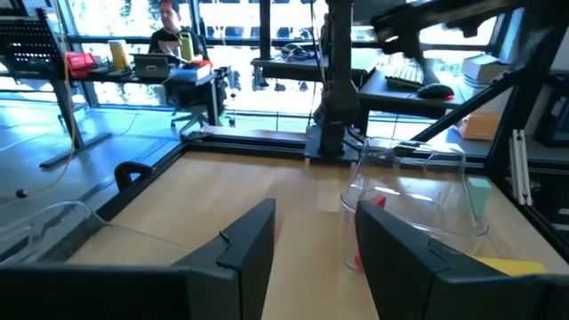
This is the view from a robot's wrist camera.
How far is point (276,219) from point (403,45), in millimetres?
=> 335 mm
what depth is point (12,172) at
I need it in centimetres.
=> 235.7 cm
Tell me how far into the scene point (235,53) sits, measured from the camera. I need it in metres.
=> 3.196 m
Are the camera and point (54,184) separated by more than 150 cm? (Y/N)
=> Y
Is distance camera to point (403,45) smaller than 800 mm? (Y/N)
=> Y
